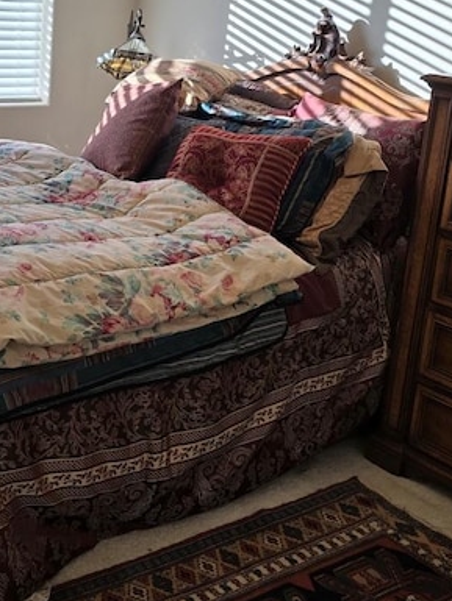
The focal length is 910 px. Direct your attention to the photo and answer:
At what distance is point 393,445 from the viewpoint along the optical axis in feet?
9.42

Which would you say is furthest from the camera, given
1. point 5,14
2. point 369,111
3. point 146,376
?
point 5,14

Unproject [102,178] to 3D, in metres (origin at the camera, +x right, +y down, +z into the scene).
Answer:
(-0.40, -0.40, 2.94)

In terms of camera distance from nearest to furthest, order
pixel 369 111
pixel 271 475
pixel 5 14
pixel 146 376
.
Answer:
pixel 146 376, pixel 271 475, pixel 369 111, pixel 5 14

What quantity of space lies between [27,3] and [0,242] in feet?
7.17

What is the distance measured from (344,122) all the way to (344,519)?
130 cm

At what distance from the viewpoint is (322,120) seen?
3.15 m

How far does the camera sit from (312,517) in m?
2.60

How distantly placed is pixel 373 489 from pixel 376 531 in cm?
22

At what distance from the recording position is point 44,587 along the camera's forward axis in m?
2.15

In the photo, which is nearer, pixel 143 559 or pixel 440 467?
pixel 143 559

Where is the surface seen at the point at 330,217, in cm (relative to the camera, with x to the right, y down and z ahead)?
(31, -25, 272)

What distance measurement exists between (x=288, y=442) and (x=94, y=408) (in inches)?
30.2

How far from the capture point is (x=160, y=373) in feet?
7.34

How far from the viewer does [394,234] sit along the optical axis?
2.87 meters

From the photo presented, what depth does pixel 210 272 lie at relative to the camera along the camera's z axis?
7.71 ft

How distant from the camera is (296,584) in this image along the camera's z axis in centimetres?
232

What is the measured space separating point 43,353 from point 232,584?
76cm

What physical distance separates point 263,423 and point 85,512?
593 millimetres

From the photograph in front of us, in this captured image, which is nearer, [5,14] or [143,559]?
[143,559]

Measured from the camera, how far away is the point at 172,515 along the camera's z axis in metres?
2.44

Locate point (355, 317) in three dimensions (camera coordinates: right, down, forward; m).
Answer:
(0.38, 0.05, 2.75)

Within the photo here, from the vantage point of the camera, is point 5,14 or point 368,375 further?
point 5,14
